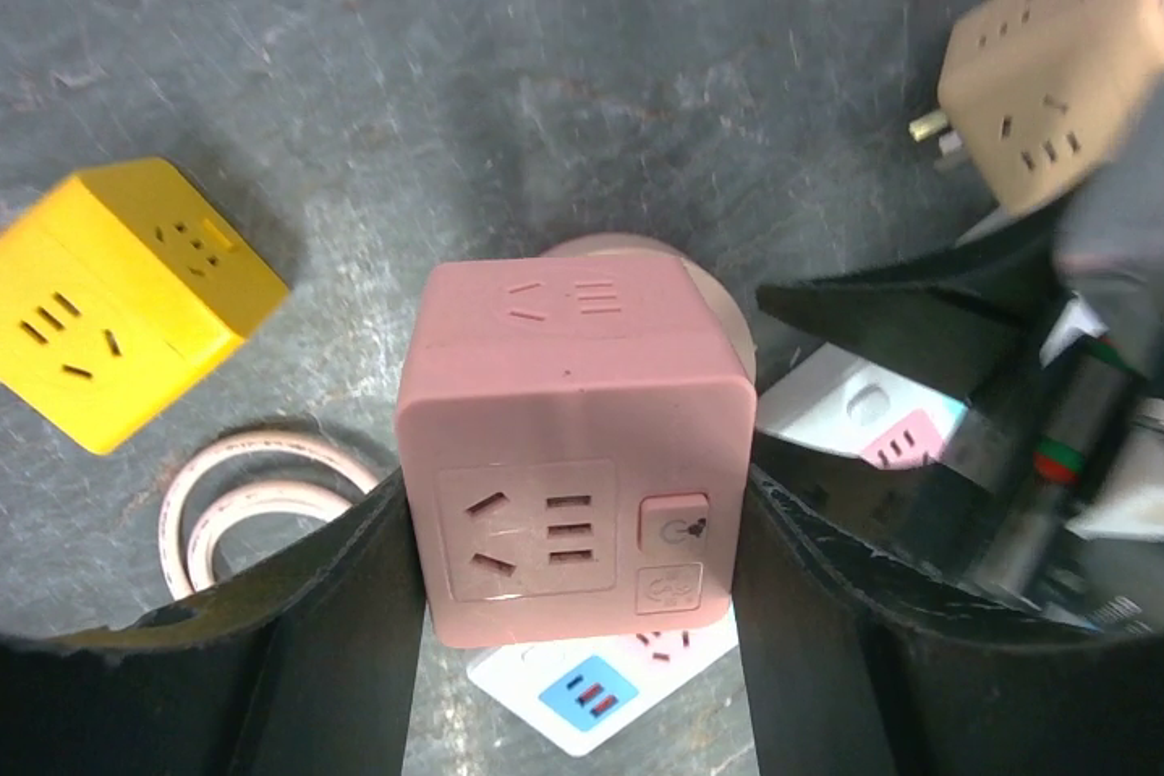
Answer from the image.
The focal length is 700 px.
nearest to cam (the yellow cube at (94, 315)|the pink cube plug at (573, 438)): pink cube plug
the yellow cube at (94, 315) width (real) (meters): 0.08
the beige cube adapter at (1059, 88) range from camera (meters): 0.20
